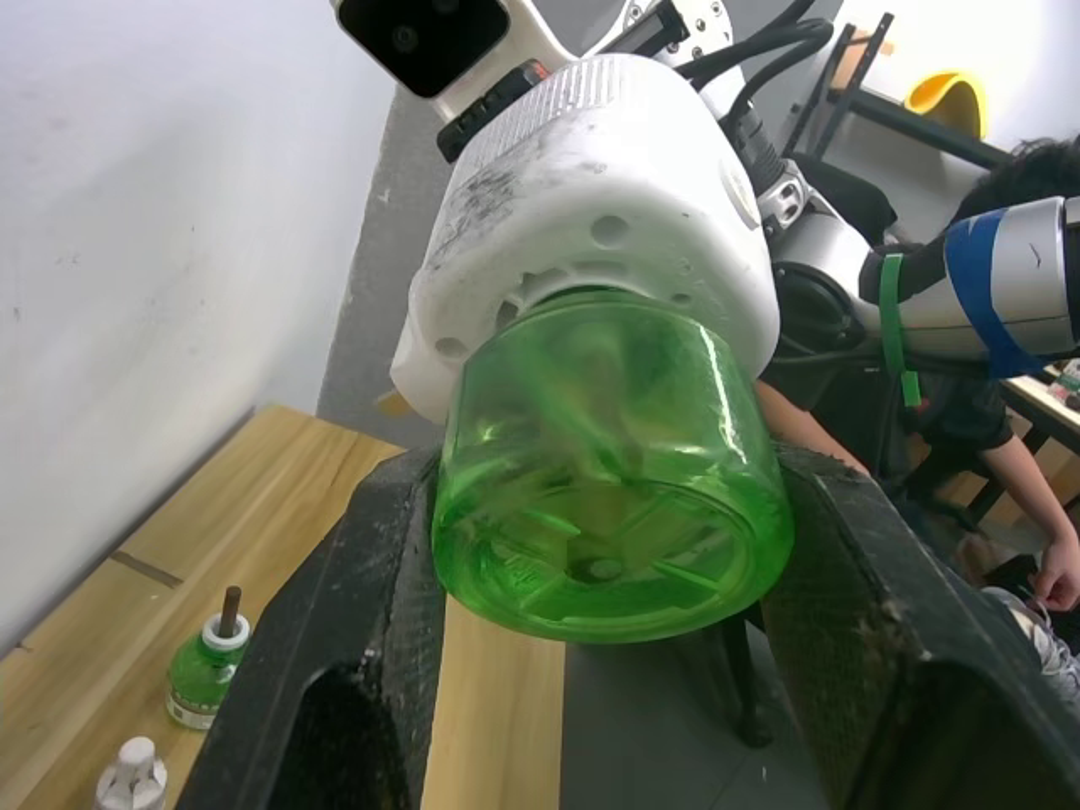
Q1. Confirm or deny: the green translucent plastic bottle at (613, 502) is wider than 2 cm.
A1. Yes

